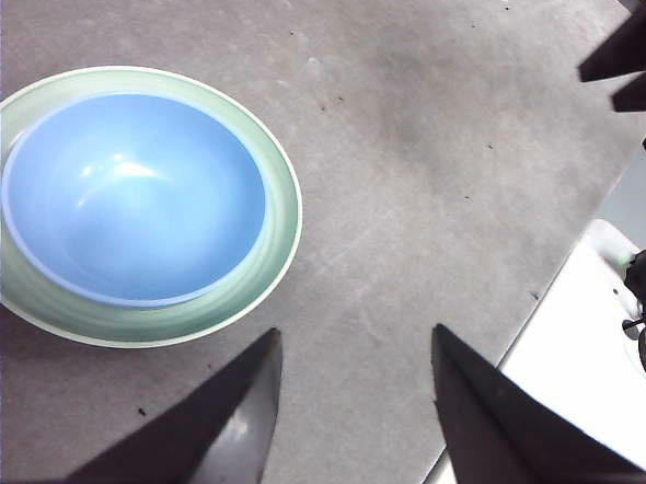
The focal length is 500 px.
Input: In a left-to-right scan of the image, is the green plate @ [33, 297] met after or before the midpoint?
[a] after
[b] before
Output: b
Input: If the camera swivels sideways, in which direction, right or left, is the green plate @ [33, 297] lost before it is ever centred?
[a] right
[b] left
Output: a
